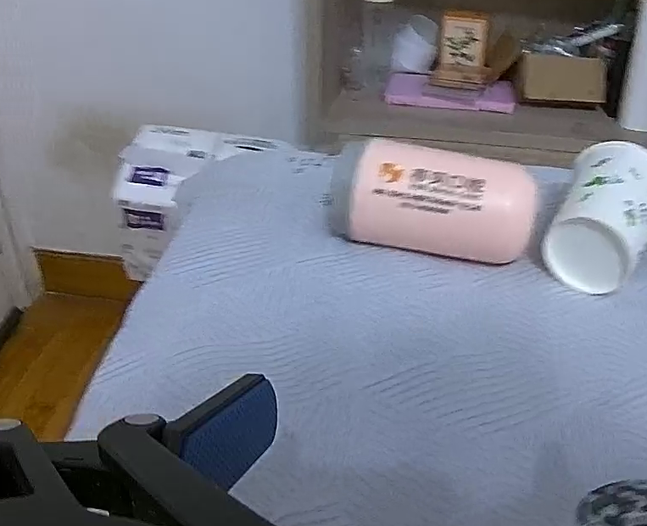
the spot at pixel column 473, row 399 observed depth (centimeters) = 27.9
sensor-to-spot at pixel column 509, row 263 distance (centimeters) = 36.3
the spot at pixel column 75, row 522-the spot at pixel column 108, row 22 closer to camera = spot at pixel column 75, row 522
